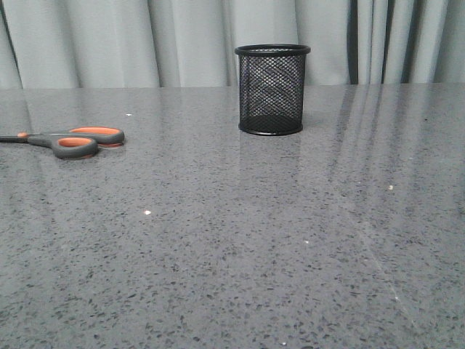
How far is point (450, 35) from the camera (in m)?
0.743
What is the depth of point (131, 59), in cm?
68.0
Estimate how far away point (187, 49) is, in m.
0.676
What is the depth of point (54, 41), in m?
0.666
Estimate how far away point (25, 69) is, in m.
0.688
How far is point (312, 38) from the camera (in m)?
0.718
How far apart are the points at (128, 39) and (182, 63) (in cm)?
10.6
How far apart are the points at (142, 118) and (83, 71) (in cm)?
16.0
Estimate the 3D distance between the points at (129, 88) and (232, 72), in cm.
21.3
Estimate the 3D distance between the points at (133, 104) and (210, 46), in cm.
19.0
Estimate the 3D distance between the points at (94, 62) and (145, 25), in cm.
14.3
